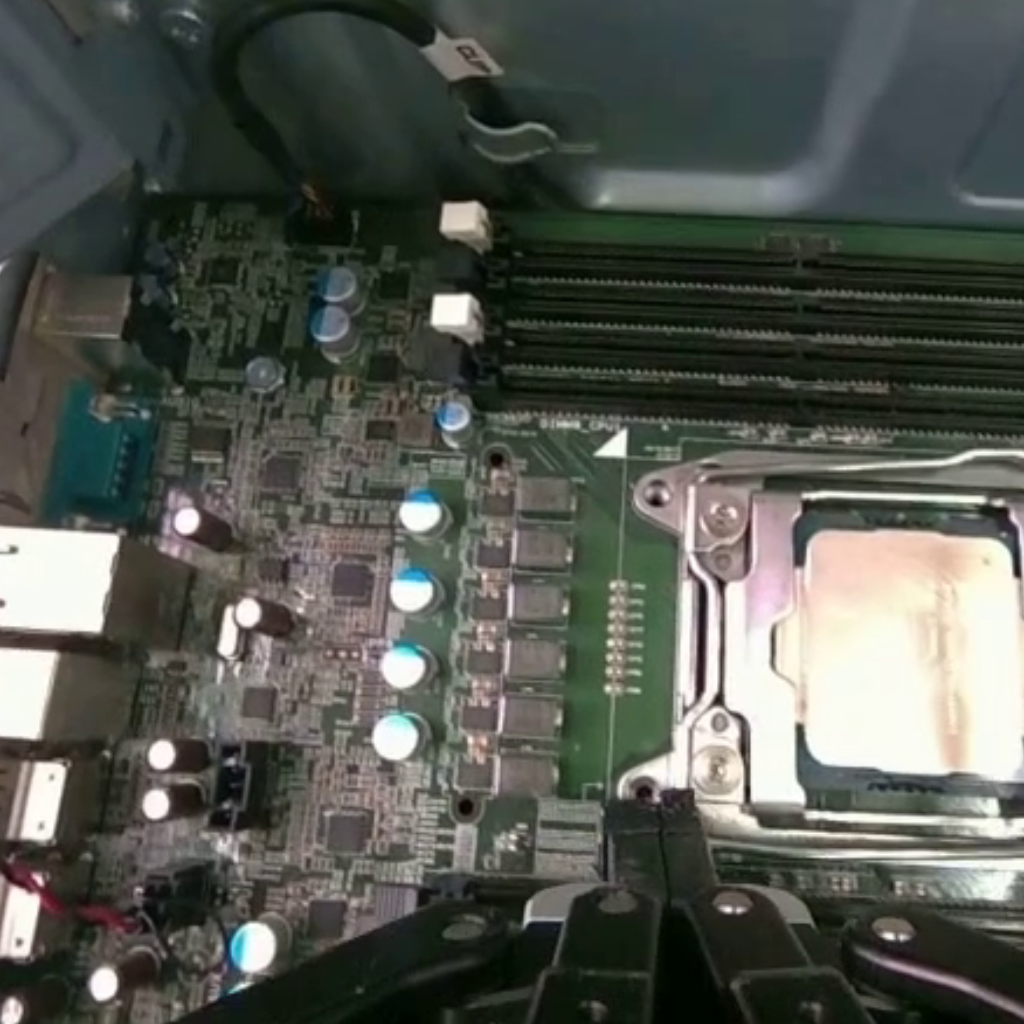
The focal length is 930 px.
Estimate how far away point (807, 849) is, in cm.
16.4
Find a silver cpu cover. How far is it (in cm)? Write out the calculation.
Pixel: (905, 627)
Opposite edges: (903, 860), (922, 458)
Apparent size = sqrt((922 - 903)^2 + (860 - 458)^2) = 402 px
Physical size ≈ 7.4 cm
Distance from the camera = focal length * physical size / apparent size = 930 * 7.4 / 402 = 17.1 cm
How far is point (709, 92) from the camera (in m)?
0.17
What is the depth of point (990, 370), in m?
0.19
